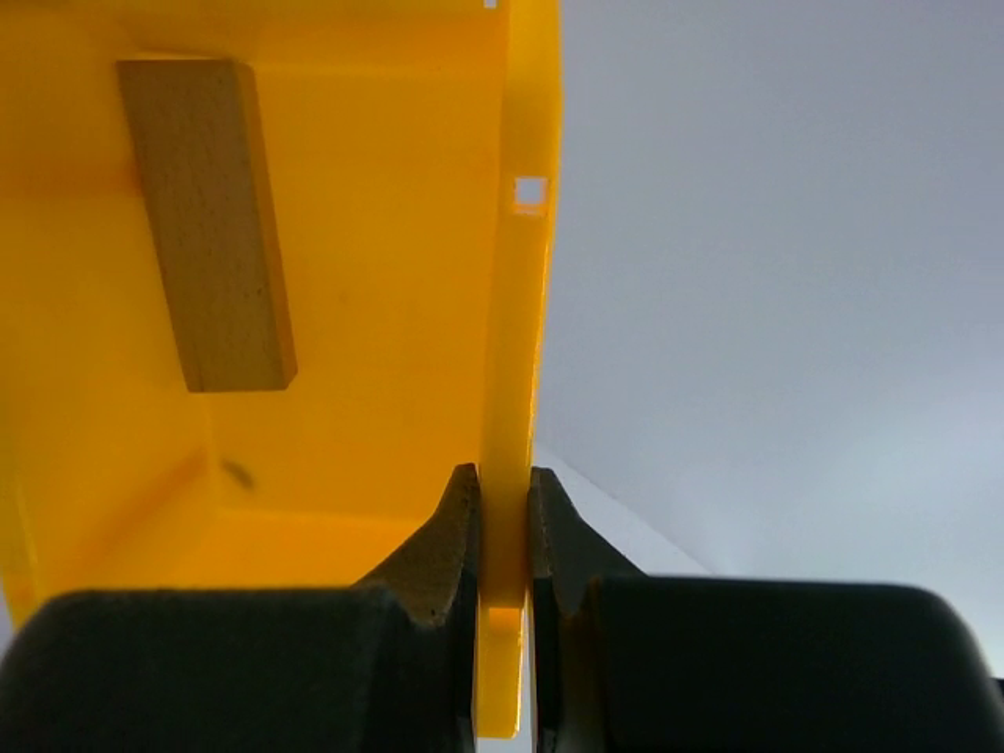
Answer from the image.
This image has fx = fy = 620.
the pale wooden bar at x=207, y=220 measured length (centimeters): 9.4
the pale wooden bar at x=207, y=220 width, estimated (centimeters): 3.5
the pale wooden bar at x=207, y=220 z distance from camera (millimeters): 177
